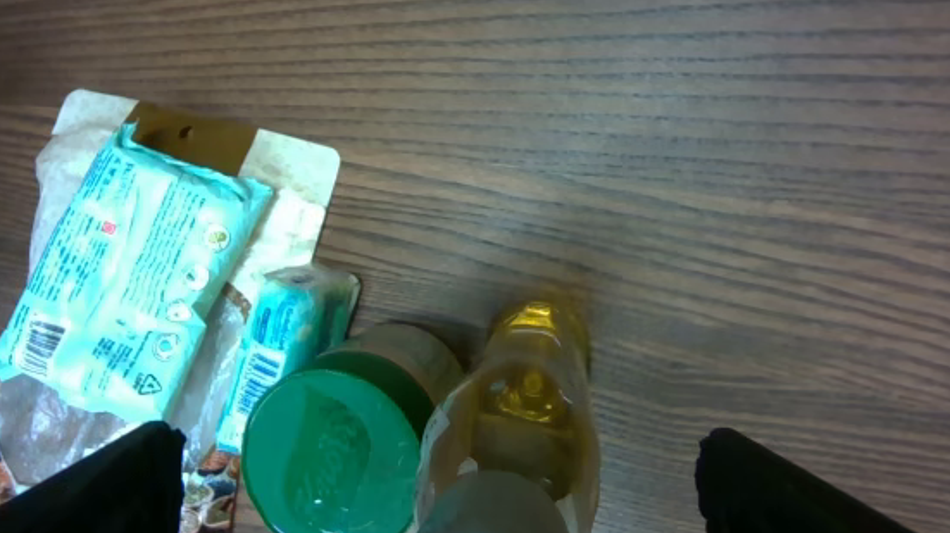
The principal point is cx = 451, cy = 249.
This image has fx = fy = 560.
Identify the bottle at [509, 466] and give its position relative to the camera as x, y, z in cm, using the axes x forward, y left, z up.
(11.1, -1.1, -4.3)
Using a camera-centered coordinate system with x forward, y left, z up, where is the green lid, in cm?
(18.3, 4.1, -6.3)
If the camera's axes are x forward, y left, z up, what are the coordinates of the barcode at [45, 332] relative to the camera, in cm?
(23.8, 17.5, -3.5)
